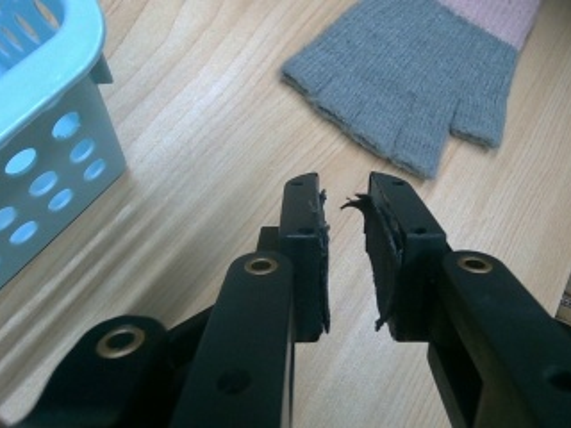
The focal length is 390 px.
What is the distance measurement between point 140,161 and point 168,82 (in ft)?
0.14

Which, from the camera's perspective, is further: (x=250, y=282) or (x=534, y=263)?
(x=534, y=263)

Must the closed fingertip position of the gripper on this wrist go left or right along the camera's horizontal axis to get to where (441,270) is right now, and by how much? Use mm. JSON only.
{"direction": "right", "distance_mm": 17}

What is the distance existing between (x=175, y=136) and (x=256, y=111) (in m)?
0.04

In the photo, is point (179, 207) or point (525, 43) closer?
point (179, 207)

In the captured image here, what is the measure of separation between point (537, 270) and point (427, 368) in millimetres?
80

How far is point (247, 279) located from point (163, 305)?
0.09 metres

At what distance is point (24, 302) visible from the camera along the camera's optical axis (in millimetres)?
146

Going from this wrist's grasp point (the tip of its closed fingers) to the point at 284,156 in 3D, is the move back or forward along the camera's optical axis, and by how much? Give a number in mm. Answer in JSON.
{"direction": "forward", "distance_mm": 75}

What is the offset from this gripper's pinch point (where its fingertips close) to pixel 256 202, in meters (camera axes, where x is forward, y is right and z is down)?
(0.066, -0.026, -0.001)

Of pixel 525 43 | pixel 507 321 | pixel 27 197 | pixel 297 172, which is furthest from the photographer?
pixel 525 43

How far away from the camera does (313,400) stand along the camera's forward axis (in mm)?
150

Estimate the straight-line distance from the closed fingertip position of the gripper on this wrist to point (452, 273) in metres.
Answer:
0.04

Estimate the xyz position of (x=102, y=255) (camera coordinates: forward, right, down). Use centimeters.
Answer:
(15.6, -7.0, 1.6)

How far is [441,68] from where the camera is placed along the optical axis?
8.09 inches

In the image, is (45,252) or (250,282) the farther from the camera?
(45,252)

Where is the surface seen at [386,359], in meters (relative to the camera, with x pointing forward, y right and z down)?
(0.159, 0.042, 0.061)

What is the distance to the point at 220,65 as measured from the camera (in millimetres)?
193

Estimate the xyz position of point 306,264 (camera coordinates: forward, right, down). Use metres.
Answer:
(0.084, 0.005, 0.011)

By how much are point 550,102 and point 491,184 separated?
0.259ft

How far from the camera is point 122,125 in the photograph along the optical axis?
0.573 feet

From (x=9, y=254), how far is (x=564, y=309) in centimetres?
24.5

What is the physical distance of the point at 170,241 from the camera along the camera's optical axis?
161mm

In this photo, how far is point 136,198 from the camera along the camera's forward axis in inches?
6.50

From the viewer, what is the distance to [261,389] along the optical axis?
0.05m

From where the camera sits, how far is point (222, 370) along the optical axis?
54mm

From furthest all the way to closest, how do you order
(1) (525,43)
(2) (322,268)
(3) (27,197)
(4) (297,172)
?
(1) (525,43) > (4) (297,172) > (3) (27,197) > (2) (322,268)
